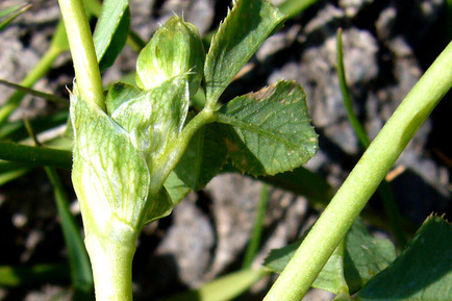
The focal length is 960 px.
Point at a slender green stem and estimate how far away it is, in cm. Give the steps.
Position in the image: (366, 143)
Edge pixels: (339, 30), (403, 245)
Apparent size = √((403 - 339)² + (245 - 30)²) = 224 px
Actual size ≈ 2.3 cm
Depth = focal length × actual size / apparent size = 960 × 2.3 / 224 = 9.9 cm
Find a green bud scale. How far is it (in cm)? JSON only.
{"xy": [172, 55], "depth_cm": 7.2}
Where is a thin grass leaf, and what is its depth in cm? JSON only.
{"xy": [80, 292], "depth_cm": 10.5}
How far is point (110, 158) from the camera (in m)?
0.07
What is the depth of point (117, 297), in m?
0.07
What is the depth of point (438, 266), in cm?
8.2
